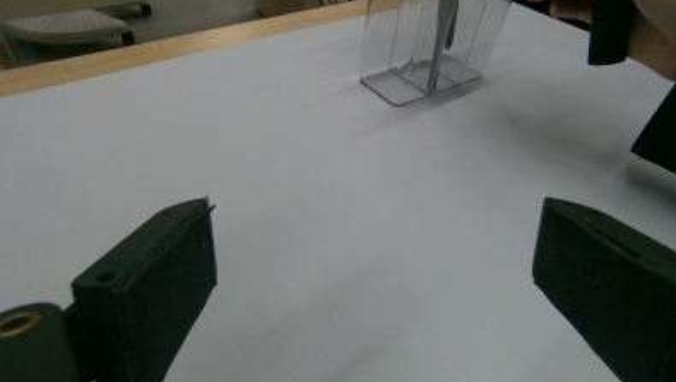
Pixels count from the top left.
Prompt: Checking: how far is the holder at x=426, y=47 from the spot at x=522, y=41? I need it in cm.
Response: 23.3cm

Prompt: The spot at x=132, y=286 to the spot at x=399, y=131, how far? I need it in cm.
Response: 27.6cm

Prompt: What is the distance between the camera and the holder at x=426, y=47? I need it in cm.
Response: 30.8cm

